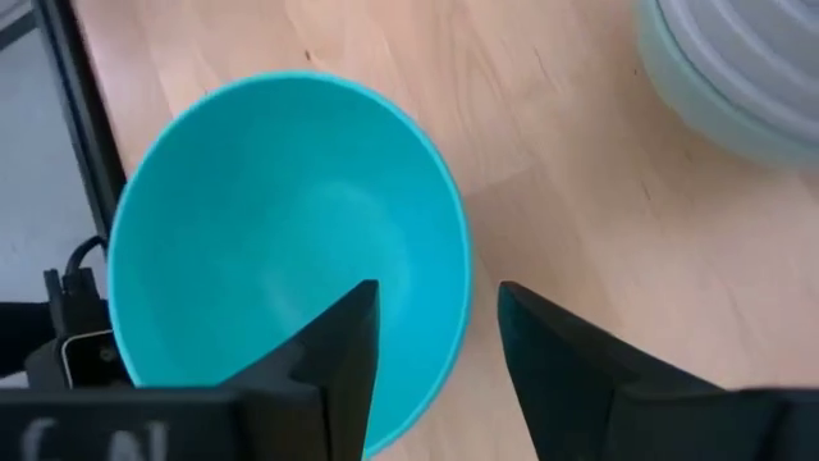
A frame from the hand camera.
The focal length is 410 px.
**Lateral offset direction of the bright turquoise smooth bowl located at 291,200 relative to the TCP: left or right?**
left

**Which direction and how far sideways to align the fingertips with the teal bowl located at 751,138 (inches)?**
right by 4.1 in

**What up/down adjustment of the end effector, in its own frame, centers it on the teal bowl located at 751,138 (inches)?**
up by 1.4 in

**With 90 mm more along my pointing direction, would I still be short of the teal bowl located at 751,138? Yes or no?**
no

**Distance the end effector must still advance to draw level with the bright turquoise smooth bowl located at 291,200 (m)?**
0.097 m

